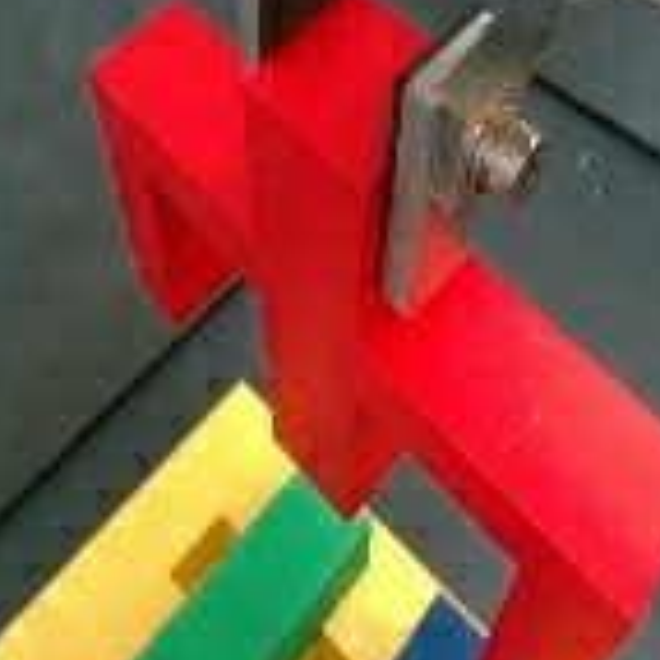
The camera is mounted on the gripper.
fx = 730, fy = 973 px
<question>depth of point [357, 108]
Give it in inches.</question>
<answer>Point [357, 108] sits about 5.1 inches away.</answer>
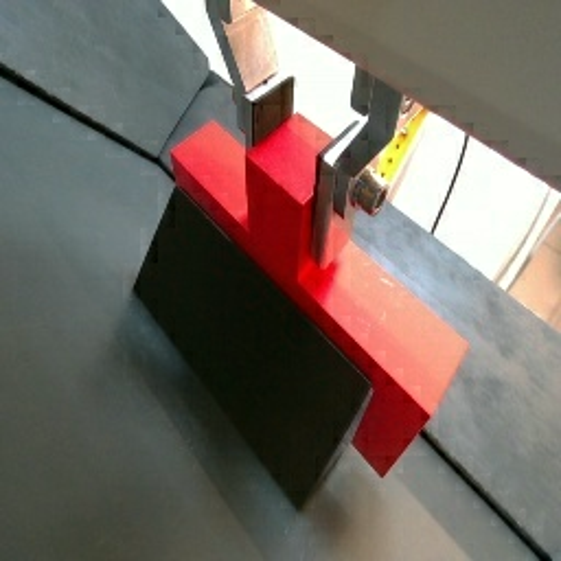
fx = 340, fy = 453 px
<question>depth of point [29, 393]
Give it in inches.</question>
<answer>Point [29, 393] sits about 3.9 inches away.</answer>
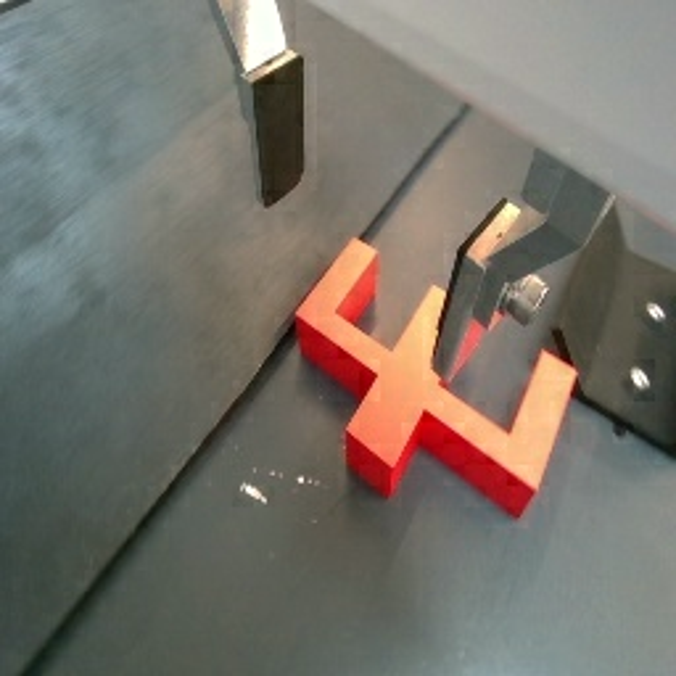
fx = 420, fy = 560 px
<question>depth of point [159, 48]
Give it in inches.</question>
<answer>Point [159, 48] sits about 10.1 inches away.</answer>
